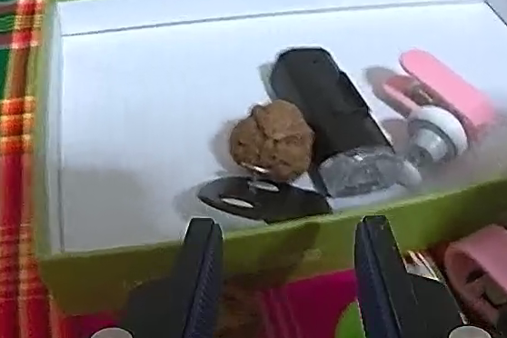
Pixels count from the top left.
how wide would u say the walnut at pixel <272, 140> is
(Unit: cm) A rough figure will do. Leave out the unit.

3

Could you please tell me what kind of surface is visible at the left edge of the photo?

It is a brightly coloured checked cloth with red, orange and green in it.

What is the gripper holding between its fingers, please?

Nothing

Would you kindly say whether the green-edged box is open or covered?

The box is open at the top.

